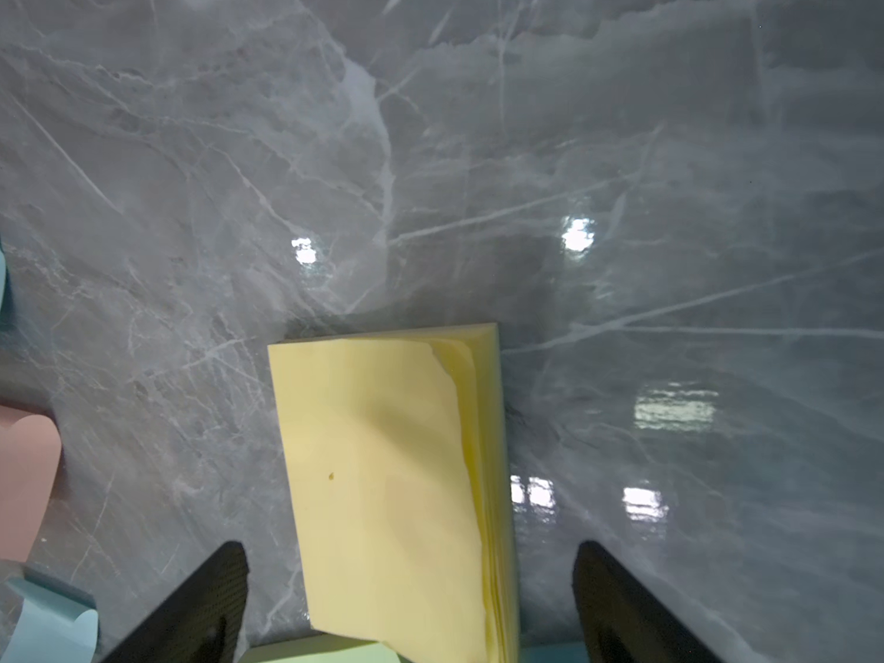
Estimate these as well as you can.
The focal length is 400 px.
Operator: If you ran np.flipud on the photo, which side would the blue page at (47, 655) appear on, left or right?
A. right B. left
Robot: B
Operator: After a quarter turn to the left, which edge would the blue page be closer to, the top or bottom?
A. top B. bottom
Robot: B
